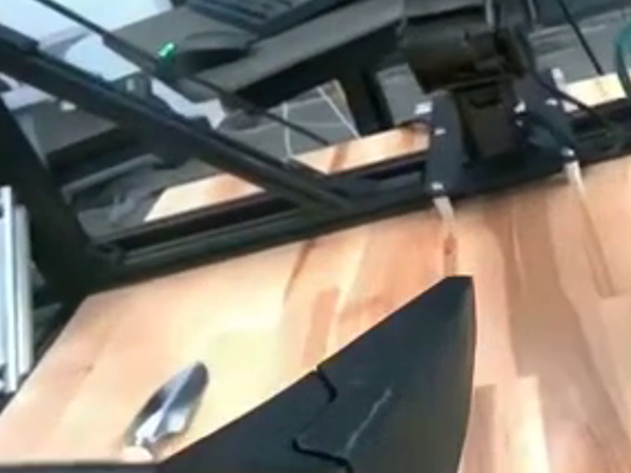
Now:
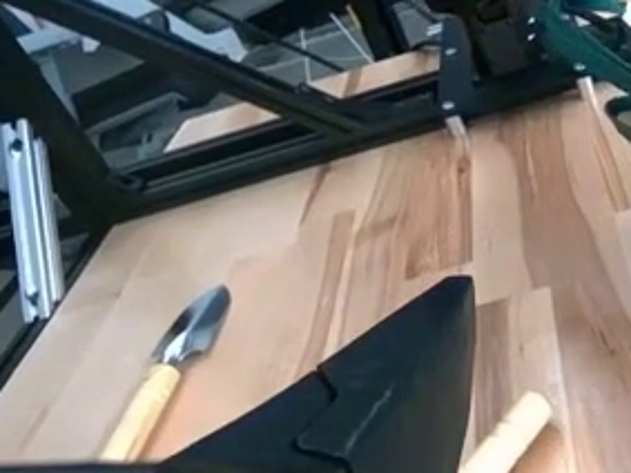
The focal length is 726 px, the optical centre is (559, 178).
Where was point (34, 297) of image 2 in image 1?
[1, 370]
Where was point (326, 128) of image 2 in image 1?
[311, 203]
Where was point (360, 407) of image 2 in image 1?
on the gripper
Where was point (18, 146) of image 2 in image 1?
out of view
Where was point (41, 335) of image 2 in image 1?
[5, 411]
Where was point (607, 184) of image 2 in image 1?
[593, 270]
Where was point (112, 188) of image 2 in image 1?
[90, 257]
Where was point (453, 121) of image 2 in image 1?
[441, 201]
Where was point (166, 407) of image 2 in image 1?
out of view
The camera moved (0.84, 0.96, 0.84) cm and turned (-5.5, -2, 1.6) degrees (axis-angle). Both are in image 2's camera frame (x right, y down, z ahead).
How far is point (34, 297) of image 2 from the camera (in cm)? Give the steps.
In image 1: (1, 370)
Lens distortion: too large to triangulate
Estimated depth ≈ 52.2 cm
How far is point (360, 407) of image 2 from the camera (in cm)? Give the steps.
In image 1: it moves with the camera, so can't triangulate
Estimated depth ≈ 6.6 cm
